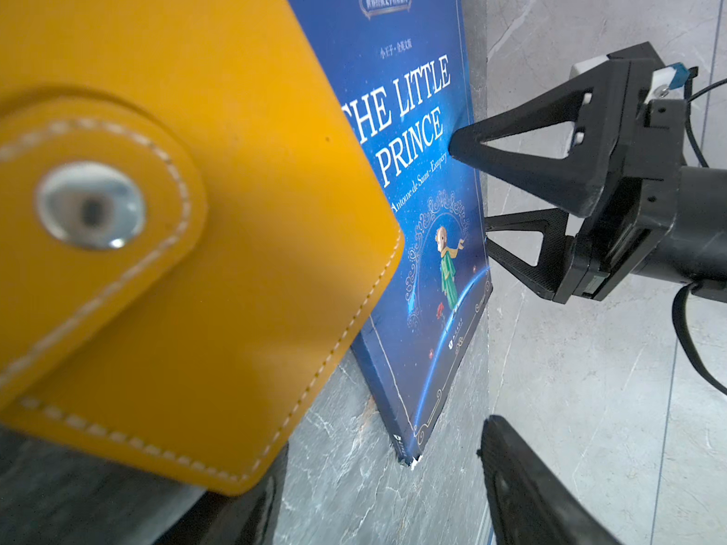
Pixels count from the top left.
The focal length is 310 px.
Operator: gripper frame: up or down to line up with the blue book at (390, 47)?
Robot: Up
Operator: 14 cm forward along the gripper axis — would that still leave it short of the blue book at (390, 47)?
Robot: No
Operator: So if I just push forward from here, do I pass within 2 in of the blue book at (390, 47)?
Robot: No
